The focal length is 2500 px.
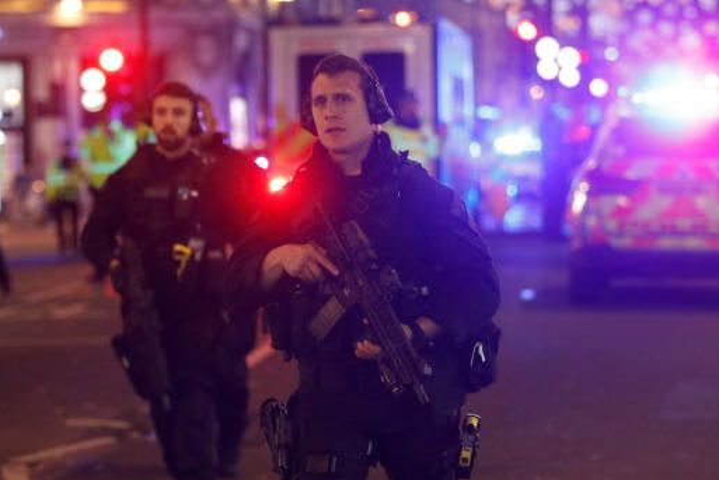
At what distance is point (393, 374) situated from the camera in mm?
6089

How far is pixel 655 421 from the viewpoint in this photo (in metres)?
13.3

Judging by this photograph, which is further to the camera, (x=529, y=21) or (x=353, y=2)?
(x=353, y=2)

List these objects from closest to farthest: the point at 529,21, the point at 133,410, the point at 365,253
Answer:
the point at 365,253
the point at 133,410
the point at 529,21

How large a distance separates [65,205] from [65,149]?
5.39 m

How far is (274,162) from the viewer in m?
29.7

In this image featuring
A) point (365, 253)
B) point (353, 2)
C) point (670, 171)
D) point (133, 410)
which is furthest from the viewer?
point (353, 2)

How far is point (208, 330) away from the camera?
9903mm

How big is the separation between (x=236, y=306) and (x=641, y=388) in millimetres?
8981

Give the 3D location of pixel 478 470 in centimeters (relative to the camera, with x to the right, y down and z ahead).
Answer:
(54, 105, 1138)

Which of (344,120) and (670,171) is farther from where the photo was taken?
(670,171)

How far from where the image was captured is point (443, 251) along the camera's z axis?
622 cm

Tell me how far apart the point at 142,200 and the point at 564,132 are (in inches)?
991

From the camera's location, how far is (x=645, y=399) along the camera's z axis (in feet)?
47.4

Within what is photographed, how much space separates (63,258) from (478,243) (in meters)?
27.9

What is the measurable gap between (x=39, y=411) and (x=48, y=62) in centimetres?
4170

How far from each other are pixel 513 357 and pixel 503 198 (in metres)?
22.4

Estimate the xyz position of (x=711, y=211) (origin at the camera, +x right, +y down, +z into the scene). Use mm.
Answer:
(3019, -246, 21455)

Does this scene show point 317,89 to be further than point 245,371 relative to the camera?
No

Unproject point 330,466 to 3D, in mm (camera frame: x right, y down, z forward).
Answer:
(-73, 561, 6192)

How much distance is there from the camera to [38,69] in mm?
55541

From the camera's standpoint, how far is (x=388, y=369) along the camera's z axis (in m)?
6.08

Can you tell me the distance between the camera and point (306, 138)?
2888cm
